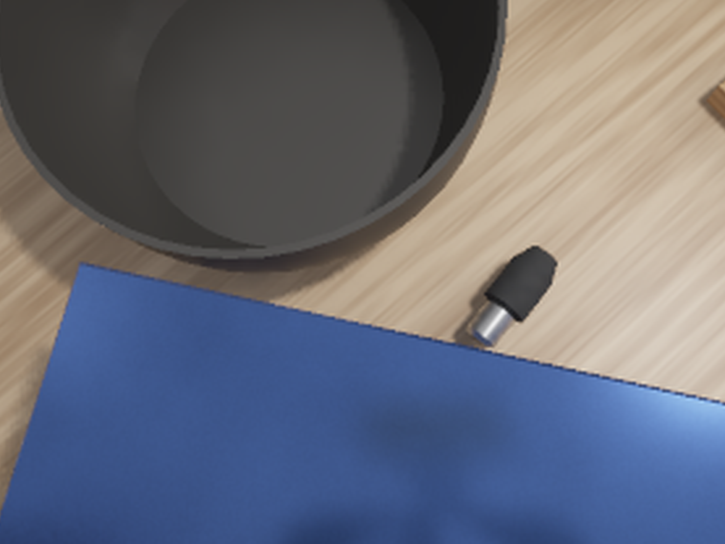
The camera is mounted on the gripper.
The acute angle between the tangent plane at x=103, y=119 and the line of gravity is 28°.
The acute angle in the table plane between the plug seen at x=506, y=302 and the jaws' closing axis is 52°.
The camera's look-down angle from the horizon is 75°.
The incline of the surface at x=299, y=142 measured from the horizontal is 0°.
